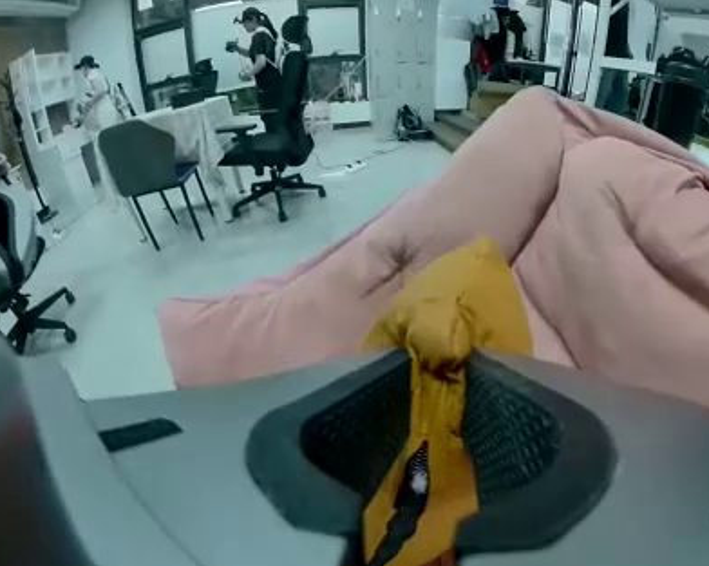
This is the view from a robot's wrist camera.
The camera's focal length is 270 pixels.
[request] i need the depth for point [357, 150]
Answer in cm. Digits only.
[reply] 294
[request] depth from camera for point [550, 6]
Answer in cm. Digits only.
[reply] 221
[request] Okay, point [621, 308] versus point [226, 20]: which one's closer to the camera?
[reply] point [621, 308]
